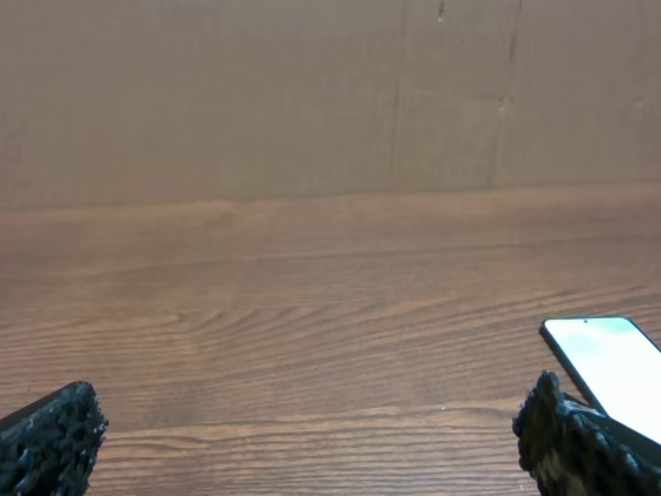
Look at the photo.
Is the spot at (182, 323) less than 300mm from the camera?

no

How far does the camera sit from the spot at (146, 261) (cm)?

Depth: 47.3cm.

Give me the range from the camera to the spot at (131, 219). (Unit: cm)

56.0cm, roughly.

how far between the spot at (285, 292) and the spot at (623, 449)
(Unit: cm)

~36.4cm

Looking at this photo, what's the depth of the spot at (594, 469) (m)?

The depth is 0.078m.

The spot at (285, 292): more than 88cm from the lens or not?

no

